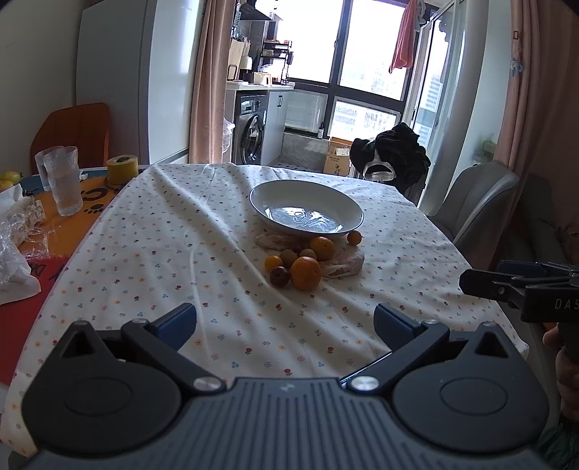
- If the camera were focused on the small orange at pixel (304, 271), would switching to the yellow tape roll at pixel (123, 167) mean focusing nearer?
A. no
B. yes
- A
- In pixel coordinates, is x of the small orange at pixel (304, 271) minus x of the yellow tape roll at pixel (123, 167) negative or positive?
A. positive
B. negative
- A
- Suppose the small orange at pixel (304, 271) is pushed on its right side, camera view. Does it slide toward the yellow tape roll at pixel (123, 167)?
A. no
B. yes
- B
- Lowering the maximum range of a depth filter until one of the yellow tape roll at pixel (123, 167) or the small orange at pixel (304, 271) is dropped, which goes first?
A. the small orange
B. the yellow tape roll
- B
